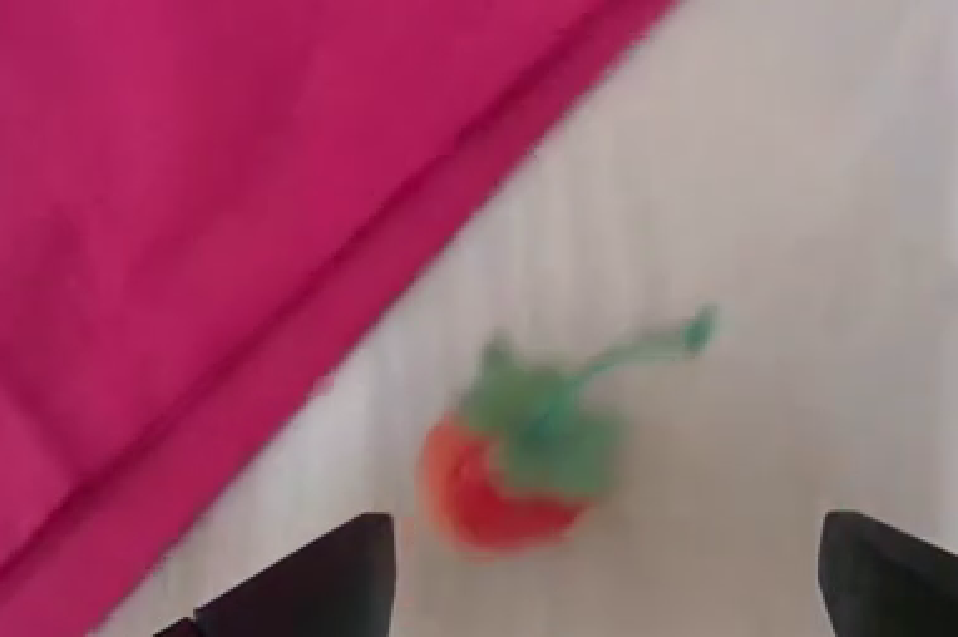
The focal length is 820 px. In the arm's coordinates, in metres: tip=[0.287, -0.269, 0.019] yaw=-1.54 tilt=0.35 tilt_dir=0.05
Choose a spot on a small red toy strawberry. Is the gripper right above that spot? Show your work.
Small red toy strawberry: at (520, 452)
Where the gripper would land: (603, 532)
Gap right in the image ≈ -0.014 m
Gap up in the image ≈ 0.013 m
Image right, in the arm's axes = (cos(yaw), sin(yaw)) = (cos(-1.54), sin(-1.54)) = (0.031, -1.000)
Image up, in the arm's axes = (-sin(yaw), cos(yaw)) = (1.000, 0.031)
Move = gap right * image right + gap up * image up = -0.014 * (0.031, -1.000) + 0.013 * (1.000, 0.031) = (0.013, 0.014) m
New position = tip + move = (0.287, -0.269) + (0.013, 0.014) = (0.300, -0.255) m
Distance to move = sqrt(0.013^2 + 0.014^2) = 0.019 m
Lined up (within 0.02 m)? 0.019 < 0.02, so yes
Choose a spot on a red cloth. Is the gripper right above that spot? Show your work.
Red cloth: at (109, 169)
Where the gripper would land: (603, 532)
Gap right in the image ≈ -0.081 m
Gap up in the image ≈ 0.060 m
Image right, in the arm's axes = (cos(yaw), sin(yaw)) = (cos(-1.54), sin(-1.54)) = (0.031, -1.000)
Image up, in the arm's axes = (-sin(yaw), cos(yaw)) = (1.000, 0.031)
Move = gap right * image right + gap up * image up = -0.081 * (0.031, -1.000) + 0.060 * (1.000, 0.031) = (0.057, 0.083) m
New position = tip + move = (0.287, -0.269) + (0.057, 0.083) = (0.344, -0.186) m
Distance to move = sqrt(0.057^2 + 0.083^2) = 0.101 m
Lined up (within 0.02 m)? 0.101 >= 0.02, so no
